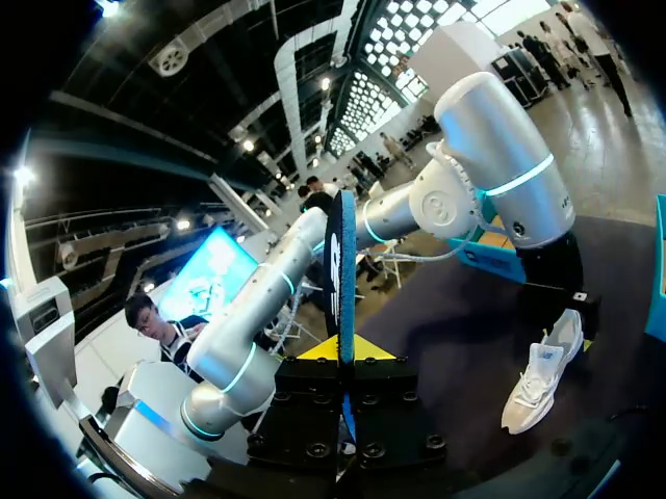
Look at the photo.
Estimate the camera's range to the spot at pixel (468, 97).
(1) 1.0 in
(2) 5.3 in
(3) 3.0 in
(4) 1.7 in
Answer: 2
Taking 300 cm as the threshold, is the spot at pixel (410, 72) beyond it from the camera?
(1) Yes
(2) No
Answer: 1
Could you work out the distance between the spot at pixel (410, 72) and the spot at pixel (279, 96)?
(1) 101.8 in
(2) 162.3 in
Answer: 2
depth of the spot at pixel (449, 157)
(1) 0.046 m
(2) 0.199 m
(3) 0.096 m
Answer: 2
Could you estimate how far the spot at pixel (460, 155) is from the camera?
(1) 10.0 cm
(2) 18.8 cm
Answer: 2
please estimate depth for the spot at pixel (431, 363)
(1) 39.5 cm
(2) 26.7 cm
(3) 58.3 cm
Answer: 3
